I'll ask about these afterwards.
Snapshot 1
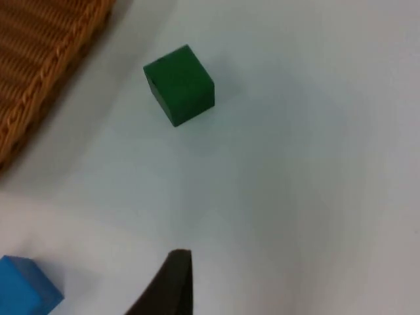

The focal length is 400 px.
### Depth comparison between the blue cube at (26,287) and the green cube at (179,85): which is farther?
the green cube

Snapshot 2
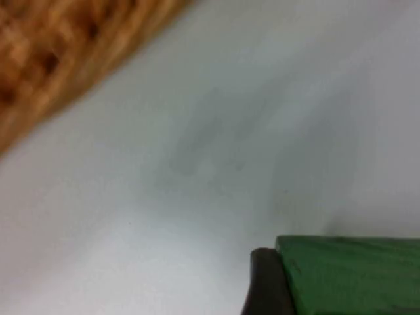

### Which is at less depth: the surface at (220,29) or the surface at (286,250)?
the surface at (286,250)

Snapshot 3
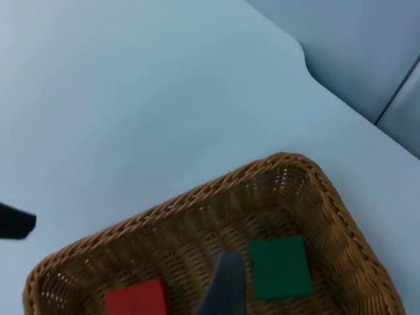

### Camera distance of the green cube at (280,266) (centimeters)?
34.7 cm

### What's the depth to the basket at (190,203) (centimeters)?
37.2 cm

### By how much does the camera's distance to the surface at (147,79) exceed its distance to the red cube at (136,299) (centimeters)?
15.5 cm

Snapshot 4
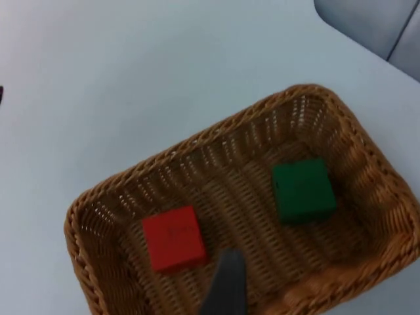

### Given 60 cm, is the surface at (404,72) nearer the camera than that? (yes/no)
yes

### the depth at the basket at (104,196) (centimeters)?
38.6 cm

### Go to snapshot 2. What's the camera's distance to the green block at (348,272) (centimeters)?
9.9 cm

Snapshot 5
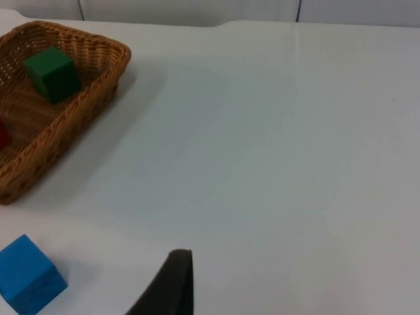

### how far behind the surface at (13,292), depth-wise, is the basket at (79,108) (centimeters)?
13.2 cm

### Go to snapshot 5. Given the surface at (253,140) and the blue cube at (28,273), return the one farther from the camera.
the surface at (253,140)

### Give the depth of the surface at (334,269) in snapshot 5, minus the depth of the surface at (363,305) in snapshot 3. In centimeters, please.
6.0 cm

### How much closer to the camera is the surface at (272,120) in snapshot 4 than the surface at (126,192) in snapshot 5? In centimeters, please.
6.8 cm

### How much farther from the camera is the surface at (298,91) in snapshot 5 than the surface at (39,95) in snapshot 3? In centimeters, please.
9.6 cm

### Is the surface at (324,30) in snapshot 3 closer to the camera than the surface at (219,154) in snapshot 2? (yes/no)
no

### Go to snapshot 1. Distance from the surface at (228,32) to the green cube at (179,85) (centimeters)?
11.2 cm

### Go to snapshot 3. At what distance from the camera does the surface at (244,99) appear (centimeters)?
48.0 cm

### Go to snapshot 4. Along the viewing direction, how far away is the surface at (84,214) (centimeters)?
38.3 cm

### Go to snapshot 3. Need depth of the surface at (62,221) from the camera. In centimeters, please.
43.9 cm

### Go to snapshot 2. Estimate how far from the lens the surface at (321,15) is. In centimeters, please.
14.4 cm

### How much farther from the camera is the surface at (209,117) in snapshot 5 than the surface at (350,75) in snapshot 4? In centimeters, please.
9.1 cm

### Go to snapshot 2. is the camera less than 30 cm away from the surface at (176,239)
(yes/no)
yes

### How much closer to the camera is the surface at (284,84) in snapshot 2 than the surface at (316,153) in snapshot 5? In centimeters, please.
37.1 cm

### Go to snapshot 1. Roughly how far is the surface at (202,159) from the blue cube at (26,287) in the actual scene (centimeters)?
18.7 cm

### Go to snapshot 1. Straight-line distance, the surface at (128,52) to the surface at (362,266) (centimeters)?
31.7 cm

